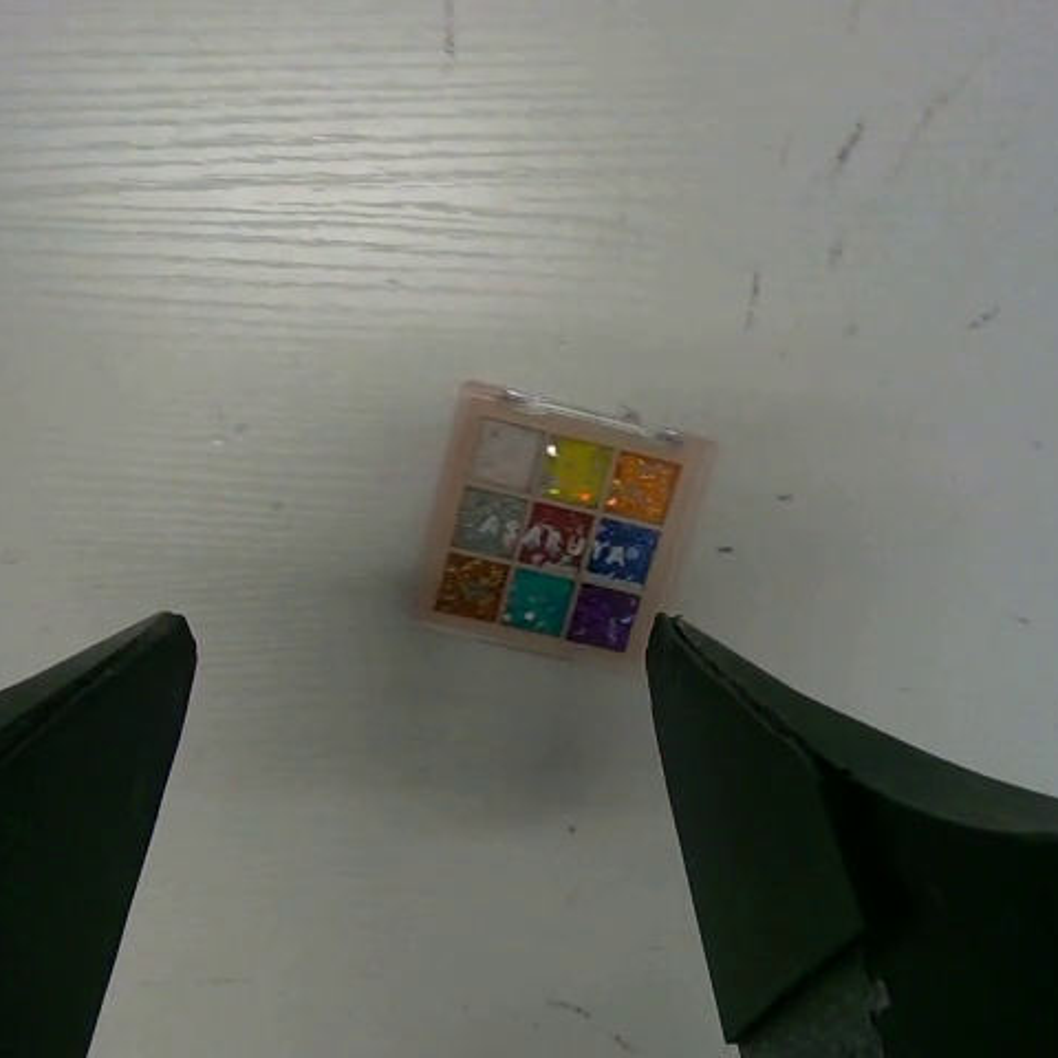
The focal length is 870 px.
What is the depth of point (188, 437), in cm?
23.5
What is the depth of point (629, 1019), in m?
0.288
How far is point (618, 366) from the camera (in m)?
0.235
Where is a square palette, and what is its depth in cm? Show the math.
Location: (565, 505)
Opposite edges: (531, 649), (590, 410)
Apparent span = √((590 - 531)² + (649 - 410)²) = 246 px
Actual span ≈ 7.0 cm
Distance from the camera = focal length × actual span / apparent span = 870 × 7.0 / 246 = 24.8 cm
